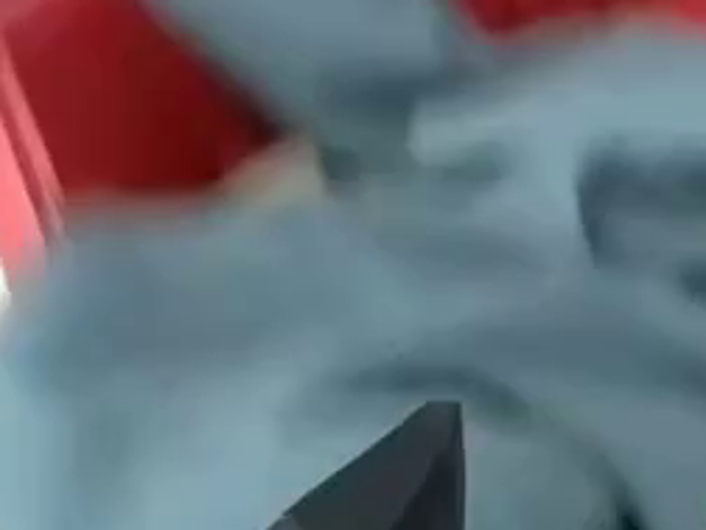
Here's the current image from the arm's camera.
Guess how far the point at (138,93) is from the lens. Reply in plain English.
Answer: The camera is 17.6 in from the point at (138,93).
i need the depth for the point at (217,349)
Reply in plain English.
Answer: Somewhere near 11.4 in.
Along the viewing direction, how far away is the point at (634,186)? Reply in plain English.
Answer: It's 12.4 in away.
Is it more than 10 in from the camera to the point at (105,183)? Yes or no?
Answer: yes
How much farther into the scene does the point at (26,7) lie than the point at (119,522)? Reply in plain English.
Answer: My estimate is 5.6 in.
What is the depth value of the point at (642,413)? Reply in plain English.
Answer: Looks like 9.2 in.
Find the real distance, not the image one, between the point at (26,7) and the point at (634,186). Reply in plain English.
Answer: Around 10.4 in.
